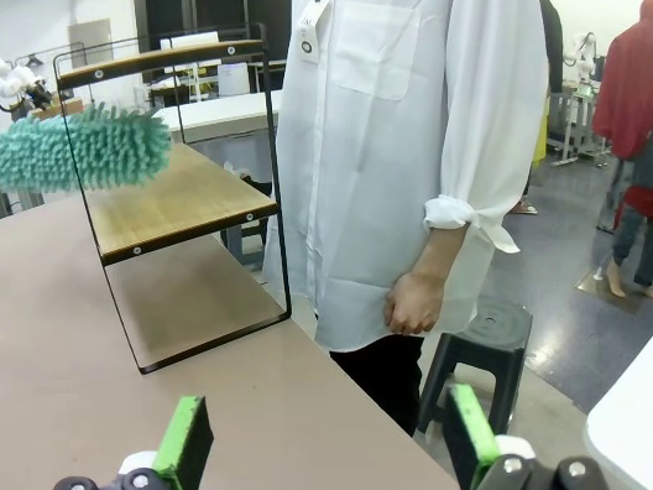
Operator: Depth to pixel [231, 307], please. (Unit: millimetres)
Robot: The camera is 604 mm from pixel [231, 307].
Operator: Which lies at a shorter distance from the camera: pixel [333, 93] or pixel [601, 485]?
Robot: It's pixel [601, 485].
Operator: dist pixel [412, 32] to pixel [333, 93]? (Unit: millimetres)
Robot: Roughly 154 mm.
Operator: Which one's nearer, pixel [266, 8] or pixel [72, 30]?
Robot: Pixel [72, 30], it seems.
